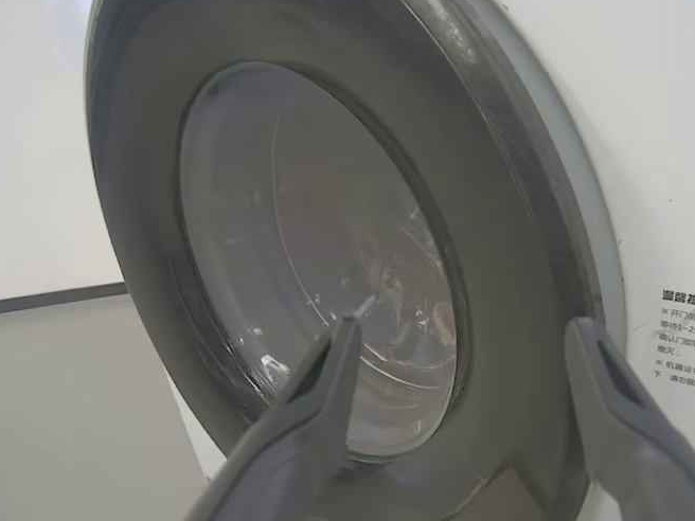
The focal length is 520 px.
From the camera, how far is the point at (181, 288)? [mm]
It's about 488 millimeters away.
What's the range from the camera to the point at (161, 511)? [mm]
Depth: 800 millimeters.
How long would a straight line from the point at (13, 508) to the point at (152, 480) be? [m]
The distance is about 0.211 meters.
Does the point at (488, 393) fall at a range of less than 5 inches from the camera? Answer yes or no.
No.
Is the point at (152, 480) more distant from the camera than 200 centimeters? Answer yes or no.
No.
